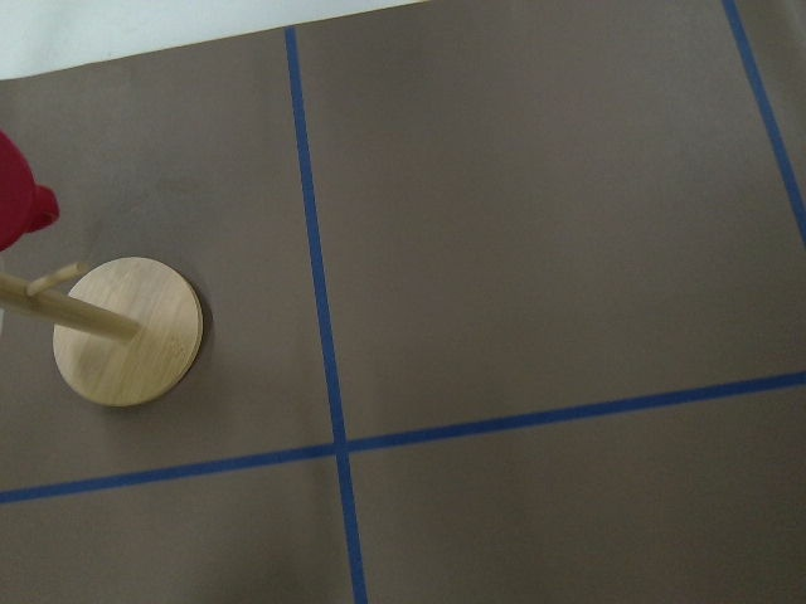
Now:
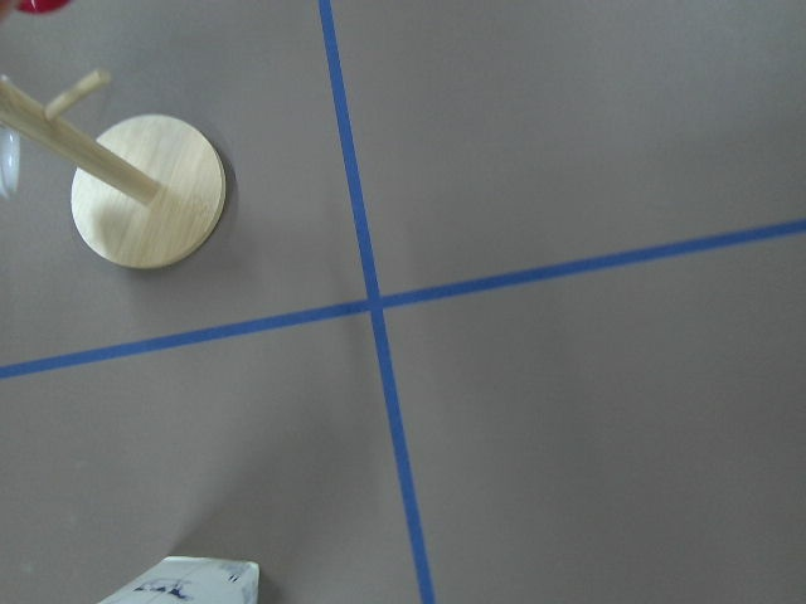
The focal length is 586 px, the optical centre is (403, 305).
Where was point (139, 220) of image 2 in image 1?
[117, 359]
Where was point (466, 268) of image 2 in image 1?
[429, 417]
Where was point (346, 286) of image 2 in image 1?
[314, 429]
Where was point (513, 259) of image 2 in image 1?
[474, 410]
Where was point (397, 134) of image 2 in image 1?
[367, 283]
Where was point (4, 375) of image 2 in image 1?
out of view
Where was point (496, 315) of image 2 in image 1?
[457, 464]
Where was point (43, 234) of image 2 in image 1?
[25, 365]
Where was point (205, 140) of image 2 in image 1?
[185, 282]
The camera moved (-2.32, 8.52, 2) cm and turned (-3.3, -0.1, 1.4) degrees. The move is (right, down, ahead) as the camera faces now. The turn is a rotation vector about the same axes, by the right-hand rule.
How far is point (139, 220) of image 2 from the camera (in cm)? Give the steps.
Match in image 1: (117, 359)
Lens distortion: small
Without the rotation = (117, 359) rotated by (3.3, 0.1, -1.4) degrees = (120, 332)
Shift in y = 332 − 220 = 112 px
Pixels from centre = 332 − 305 = 27 px
Depth = (focal length × move down − pixels from centre × move ahead) / shift = (586 × 8.52 − 27 × 2) / 112 = (4992.72 − 54) / 112 = 4938.72 / 112 = 44.1 cm
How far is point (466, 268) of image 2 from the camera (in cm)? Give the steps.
Match in image 1: (429, 417)
Lens distortion: small
Without the rotation = (429, 417) rotated by (3.3, 0.1, -1.4) degrees = (432, 382)
Shift in y = 382 − 268 = 114 px
Pixels from centre = 382 − 305 = 77 px
Depth = (focal length × move down − pixels from centre × move ahead) / shift = (586 × 8.52 − 77 × 2) / 114 = (4992.72 − 154) / 114 = 4838.72 / 114 = 42.4 cm
